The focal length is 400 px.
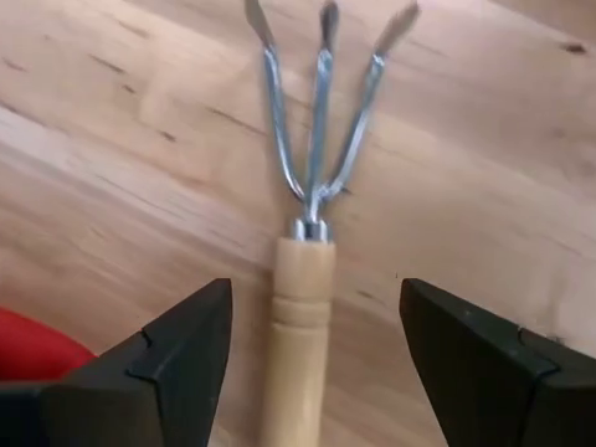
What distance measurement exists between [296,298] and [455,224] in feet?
0.181

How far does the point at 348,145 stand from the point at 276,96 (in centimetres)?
2.7

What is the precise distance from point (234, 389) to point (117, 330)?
0.139ft

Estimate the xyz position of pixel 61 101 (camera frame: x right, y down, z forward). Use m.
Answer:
(-0.077, -0.040, 0.127)

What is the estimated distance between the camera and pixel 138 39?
127mm

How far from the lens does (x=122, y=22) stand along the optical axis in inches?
4.99

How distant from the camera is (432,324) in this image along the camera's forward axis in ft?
0.290

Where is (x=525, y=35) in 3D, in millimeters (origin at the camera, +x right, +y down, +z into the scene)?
(71, -59, 126)

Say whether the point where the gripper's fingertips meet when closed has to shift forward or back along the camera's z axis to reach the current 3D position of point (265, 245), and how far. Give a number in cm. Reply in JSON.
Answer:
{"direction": "forward", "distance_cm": 1.9}

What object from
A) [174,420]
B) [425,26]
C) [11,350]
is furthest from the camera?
[425,26]

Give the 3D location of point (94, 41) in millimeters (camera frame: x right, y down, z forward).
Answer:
(-65, -59, 127)

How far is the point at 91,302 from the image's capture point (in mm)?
129

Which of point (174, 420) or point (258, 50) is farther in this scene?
point (258, 50)

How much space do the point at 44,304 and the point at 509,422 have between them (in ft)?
0.438

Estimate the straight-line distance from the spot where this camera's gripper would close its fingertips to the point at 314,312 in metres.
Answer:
0.012

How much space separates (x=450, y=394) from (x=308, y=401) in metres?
0.050

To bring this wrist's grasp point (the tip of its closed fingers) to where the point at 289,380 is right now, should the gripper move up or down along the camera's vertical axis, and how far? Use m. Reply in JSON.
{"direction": "down", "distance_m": 0.028}

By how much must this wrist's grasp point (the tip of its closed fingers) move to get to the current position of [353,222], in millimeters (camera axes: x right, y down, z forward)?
(10, -19, 18)

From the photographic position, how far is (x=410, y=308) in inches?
3.90

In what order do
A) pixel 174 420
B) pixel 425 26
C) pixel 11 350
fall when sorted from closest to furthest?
pixel 174 420, pixel 11 350, pixel 425 26

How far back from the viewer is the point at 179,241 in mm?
128

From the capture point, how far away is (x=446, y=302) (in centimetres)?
8.8

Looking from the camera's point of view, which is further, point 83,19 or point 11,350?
point 83,19

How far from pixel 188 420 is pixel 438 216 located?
0.307ft

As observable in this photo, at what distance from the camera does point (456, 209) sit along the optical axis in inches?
5.02

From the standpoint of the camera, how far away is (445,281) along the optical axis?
128 mm
